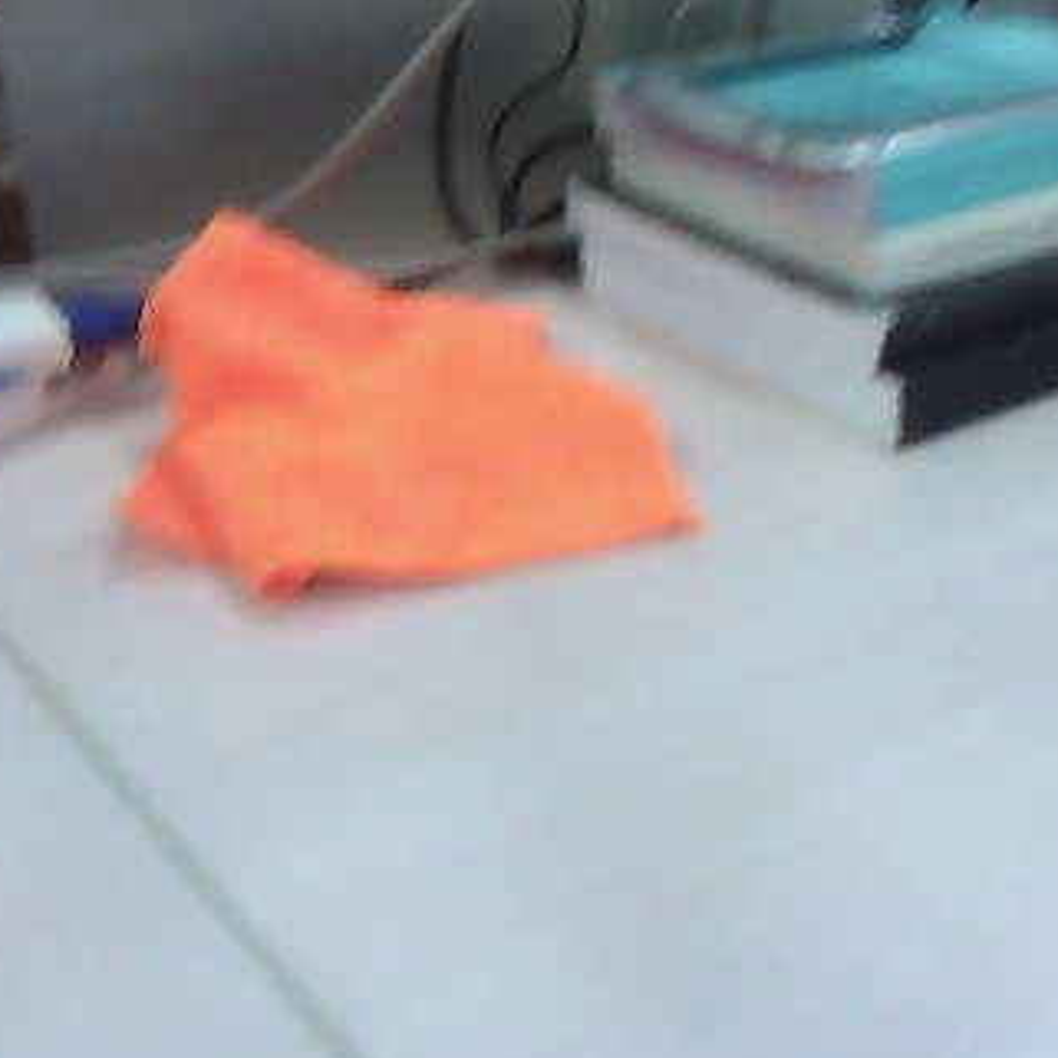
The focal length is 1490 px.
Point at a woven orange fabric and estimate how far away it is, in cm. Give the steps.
Position in the image: (367, 433)
Endpoints: (169, 377), (641, 536)
Span in the image = √((641 - 169)² + (536 - 377)²) = 498 px
Real span ≈ 17.6 cm
Depth = focal length · real span / span in the image = 1490 · 17.6 / 498 = 52.7 cm
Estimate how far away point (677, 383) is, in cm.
63.6
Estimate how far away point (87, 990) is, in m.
0.34
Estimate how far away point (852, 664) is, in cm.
46.5
